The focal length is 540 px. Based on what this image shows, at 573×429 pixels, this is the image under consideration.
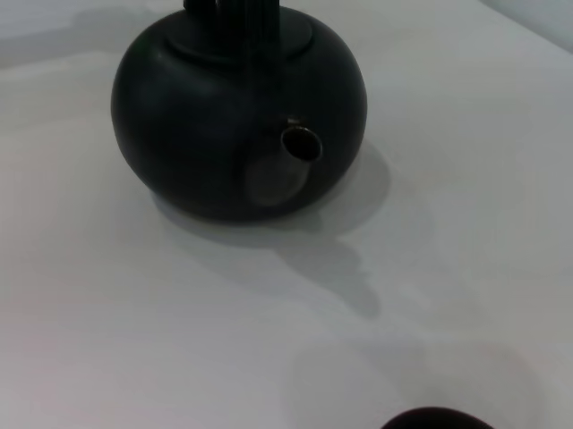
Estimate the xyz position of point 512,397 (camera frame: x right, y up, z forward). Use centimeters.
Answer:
(8.7, -7.2, 21.7)

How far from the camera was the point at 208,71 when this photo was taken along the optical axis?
0.239 m

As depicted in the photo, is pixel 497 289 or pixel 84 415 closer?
pixel 84 415

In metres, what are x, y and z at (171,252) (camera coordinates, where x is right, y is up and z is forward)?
(-0.061, -0.019, 0.274)

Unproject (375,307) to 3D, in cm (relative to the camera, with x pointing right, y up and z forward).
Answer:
(3.8, -4.2, 25.0)

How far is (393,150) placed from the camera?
34.5cm

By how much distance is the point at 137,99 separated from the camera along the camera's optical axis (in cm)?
25.3

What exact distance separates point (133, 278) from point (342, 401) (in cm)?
11.5

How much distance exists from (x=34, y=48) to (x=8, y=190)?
186 mm

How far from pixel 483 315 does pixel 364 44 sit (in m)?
0.286

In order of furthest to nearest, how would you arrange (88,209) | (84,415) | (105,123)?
(105,123)
(88,209)
(84,415)

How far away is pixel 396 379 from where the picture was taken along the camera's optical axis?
0.223 m

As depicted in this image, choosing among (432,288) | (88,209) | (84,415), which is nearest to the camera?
(84,415)

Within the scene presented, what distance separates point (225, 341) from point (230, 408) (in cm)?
3.1

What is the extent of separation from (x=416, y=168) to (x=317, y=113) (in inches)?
4.24

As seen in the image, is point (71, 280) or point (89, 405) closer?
point (89, 405)

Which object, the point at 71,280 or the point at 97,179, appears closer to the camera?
the point at 71,280

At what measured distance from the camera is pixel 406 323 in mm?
244

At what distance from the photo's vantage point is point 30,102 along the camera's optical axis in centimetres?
38.0

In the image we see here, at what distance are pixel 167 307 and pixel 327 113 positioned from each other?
0.115 m

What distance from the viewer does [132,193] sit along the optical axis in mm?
308

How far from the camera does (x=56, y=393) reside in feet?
0.708

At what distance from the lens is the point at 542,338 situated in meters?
0.239
